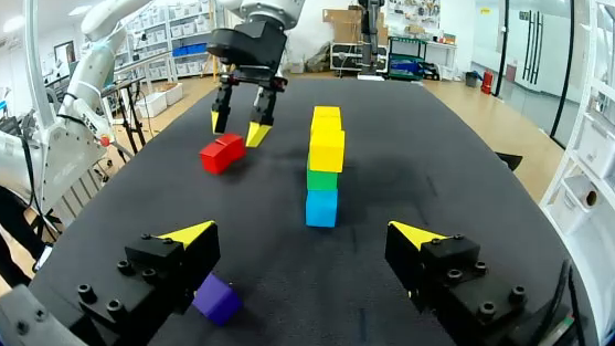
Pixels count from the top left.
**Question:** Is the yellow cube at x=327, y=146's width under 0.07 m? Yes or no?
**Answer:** Yes

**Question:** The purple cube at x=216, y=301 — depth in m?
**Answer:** 0.127 m from the camera.

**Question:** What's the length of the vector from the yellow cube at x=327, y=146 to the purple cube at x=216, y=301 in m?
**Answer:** About 0.155 m.

